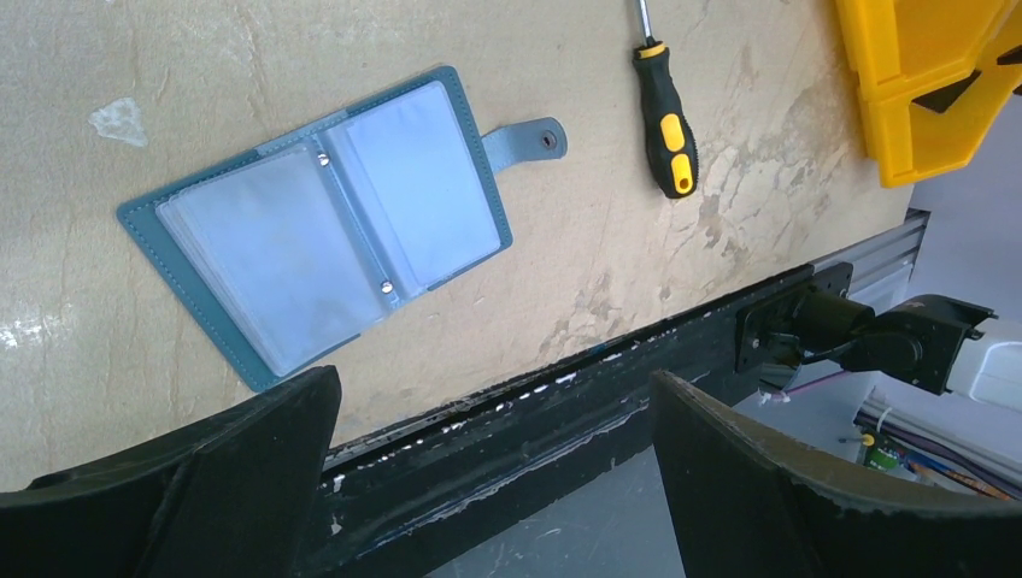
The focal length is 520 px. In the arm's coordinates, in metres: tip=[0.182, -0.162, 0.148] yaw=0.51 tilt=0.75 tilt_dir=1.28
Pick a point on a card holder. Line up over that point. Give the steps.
Card holder: pixel (332, 223)
Going straight down, the gripper lands at: (350, 265)
Offset right in the image ≈ -0.006 m
Offset up in the image ≈ 0.022 m
Image right, in the arm's axes = (cos(yaw), sin(yaw)) = (cos(0.51), sin(0.51)) = (0.873, 0.488)
Image up, in the arm's axes = (-sin(yaw), cos(yaw)) = (-0.488, 0.873)
Move = offset right × image right + offset up × image up = -0.006 × (0.873, 0.488) + 0.022 × (-0.488, 0.873) = (-0.016, 0.016) m
Target = tip + move = (0.182, -0.162) + (-0.016, 0.016) = (0.166, -0.146) m
Distance to move = √((-0.016)² + 0.016²) = 0.023 m
Lined up before the move (within 0.02 m)? 0.023 ≥ 0.02, so no
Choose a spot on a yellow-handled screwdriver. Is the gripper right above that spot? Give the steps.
Yellow-handled screwdriver: pixel (671, 157)
Going straight down, the gripper lands at: (350, 265)
Offset right in the image ≈ 0.207 m
Offset up in the image ≈ 0.044 m
Image right, in the arm's axes = (cos(yaw), sin(yaw)) = (cos(0.51), sin(0.51)) = (0.873, 0.488)
Image up, in the arm's axes = (-sin(yaw), cos(yaw)) = (-0.488, 0.873)
Move = offset right × image right + offset up × image up = 0.207 × (0.873, 0.488) + 0.044 × (-0.488, 0.873) = (0.159, 0.139) m
Target = tip + move = (0.182, -0.162) + (0.159, 0.139) = (0.341, -0.023) m
Distance to move = √(0.159² + 0.139²) = 0.211 m
Lined up (within 0.02 m)? 0.211 ≥ 0.02, so no
